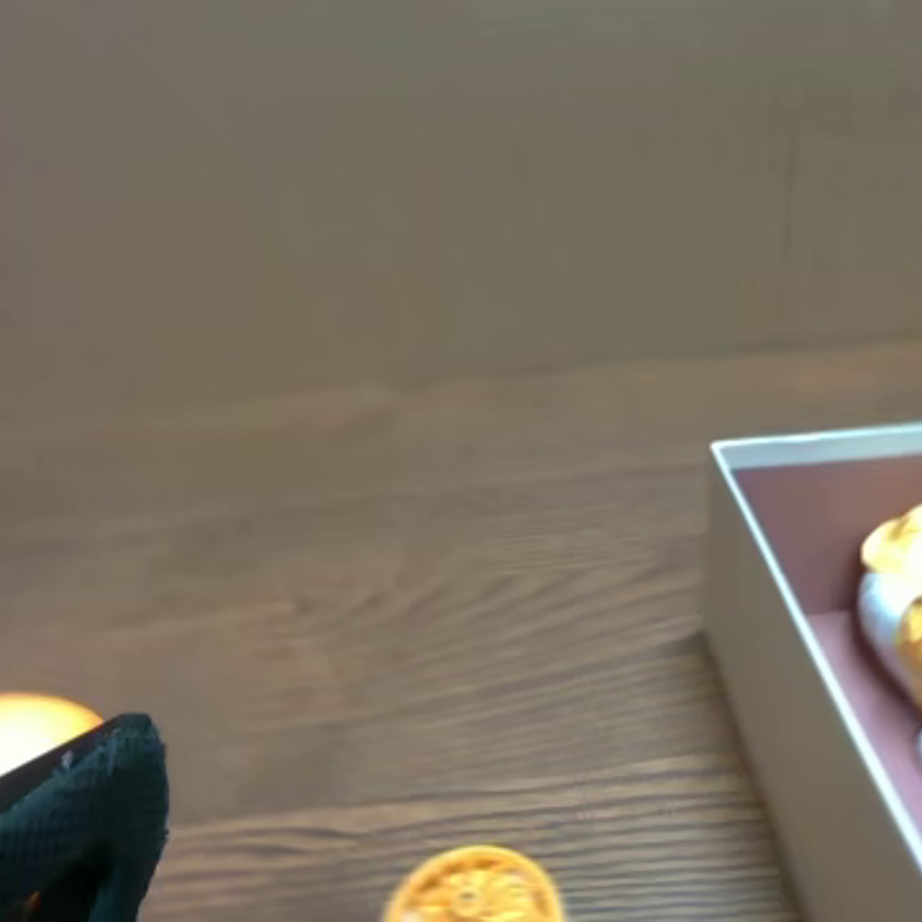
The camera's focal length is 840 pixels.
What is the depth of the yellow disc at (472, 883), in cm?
24.4
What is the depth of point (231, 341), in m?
0.579
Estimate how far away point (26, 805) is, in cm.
7.1
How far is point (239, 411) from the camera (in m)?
0.584
